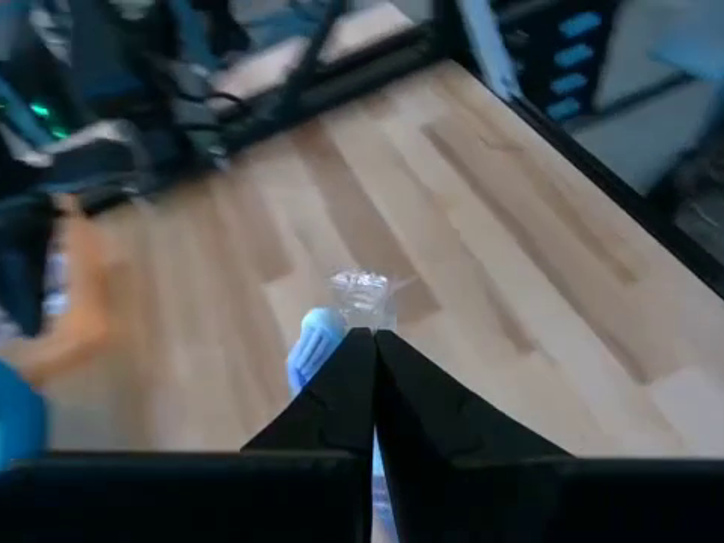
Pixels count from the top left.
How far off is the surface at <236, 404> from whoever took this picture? ~39.7 cm
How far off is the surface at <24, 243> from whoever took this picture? ~26.9 cm
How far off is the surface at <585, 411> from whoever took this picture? ~35.4 cm
